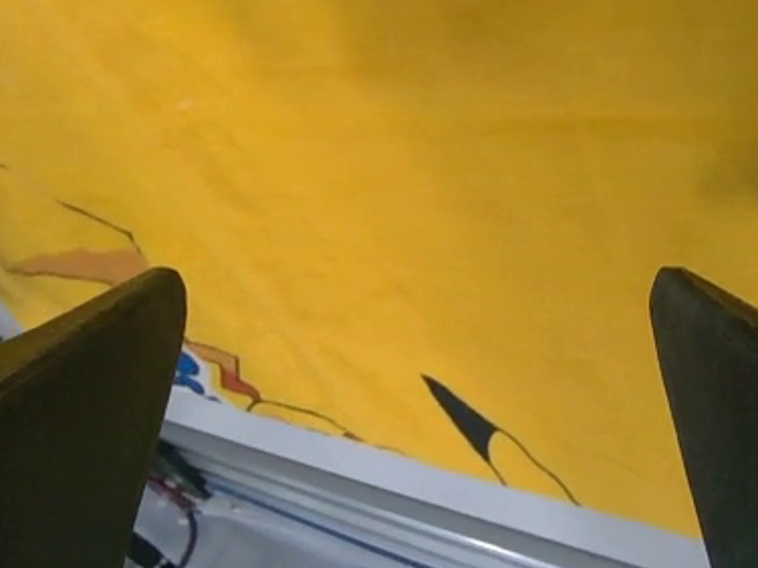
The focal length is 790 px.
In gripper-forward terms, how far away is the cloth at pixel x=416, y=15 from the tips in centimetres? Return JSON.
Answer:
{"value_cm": 4.7}
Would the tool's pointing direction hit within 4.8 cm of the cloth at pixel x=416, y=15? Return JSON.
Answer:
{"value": true}
